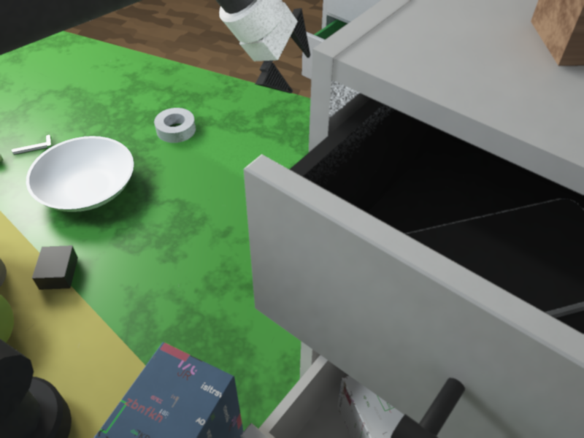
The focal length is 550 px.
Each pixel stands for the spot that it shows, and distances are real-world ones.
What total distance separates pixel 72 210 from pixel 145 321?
183 millimetres

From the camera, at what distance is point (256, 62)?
8.358ft

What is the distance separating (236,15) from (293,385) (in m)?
0.42

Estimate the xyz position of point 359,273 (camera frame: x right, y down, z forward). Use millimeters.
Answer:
(28, 22, 226)

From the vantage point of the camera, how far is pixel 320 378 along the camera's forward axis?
486 mm

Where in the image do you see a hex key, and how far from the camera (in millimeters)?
[34,147], 801 millimeters

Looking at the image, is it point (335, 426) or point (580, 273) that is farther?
point (335, 426)

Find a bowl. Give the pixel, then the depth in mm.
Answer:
(80, 174), 769 mm

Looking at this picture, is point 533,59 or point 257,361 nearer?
point 533,59

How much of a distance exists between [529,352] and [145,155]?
0.69 meters

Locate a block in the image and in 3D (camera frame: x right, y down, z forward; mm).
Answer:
(55, 267), at (-274, 56, 638)

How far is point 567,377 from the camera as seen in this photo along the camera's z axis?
0.600ft

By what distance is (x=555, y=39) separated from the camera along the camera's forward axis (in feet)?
0.85

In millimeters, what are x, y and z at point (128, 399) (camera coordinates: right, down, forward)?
(-114, 125, 382)

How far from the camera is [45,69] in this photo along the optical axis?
3.085 ft

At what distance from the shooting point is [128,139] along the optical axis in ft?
2.70

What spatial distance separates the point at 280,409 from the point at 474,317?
0.29 metres

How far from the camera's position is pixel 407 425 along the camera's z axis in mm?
213

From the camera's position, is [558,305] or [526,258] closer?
[558,305]

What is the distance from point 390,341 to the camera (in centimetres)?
24.3
